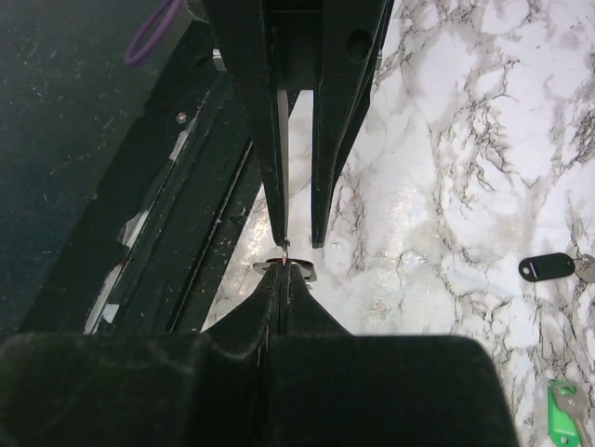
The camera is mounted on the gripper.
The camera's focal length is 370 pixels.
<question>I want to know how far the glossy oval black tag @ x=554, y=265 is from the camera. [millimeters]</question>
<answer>322 millimeters</answer>
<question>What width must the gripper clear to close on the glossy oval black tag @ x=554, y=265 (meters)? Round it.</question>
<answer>0.02 meters</answer>
